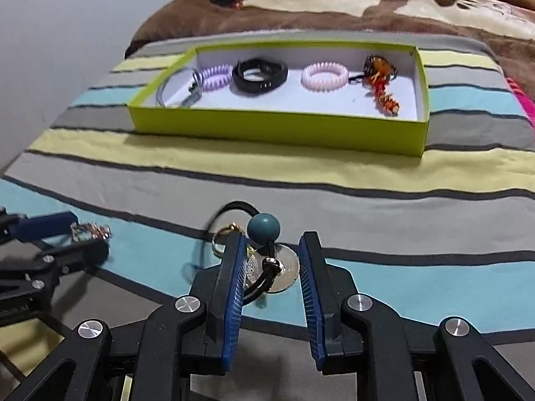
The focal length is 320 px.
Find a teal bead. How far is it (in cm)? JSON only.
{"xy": [264, 229], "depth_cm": 12.7}
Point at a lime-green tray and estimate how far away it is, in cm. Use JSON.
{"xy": [371, 130], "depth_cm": 22.6}
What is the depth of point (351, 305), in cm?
7.3
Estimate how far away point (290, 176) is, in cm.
23.5
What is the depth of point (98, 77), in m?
1.45
